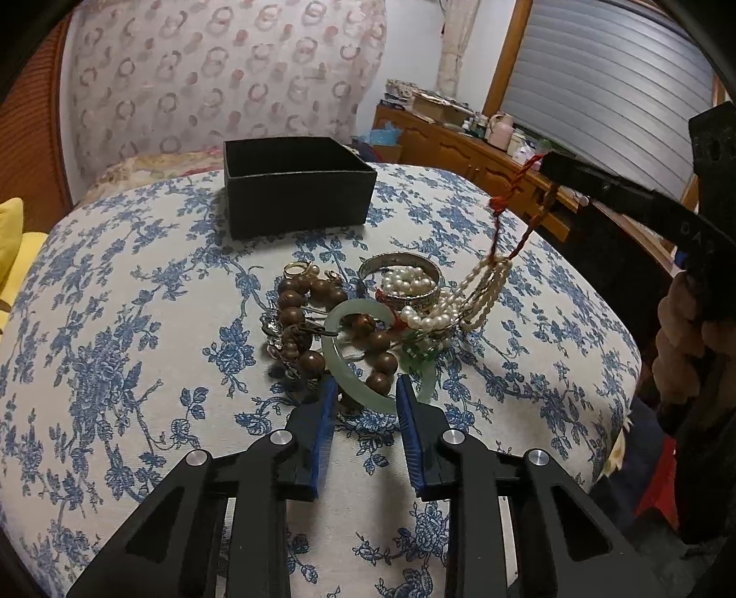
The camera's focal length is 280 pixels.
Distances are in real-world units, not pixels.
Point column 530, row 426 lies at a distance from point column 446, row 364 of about 7.3 cm.
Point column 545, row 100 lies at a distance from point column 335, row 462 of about 210.2 cm.
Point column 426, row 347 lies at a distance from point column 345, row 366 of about 5.3 cm.
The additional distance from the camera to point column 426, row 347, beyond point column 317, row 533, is 6.6 cm.
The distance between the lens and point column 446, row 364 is 17.5 cm.
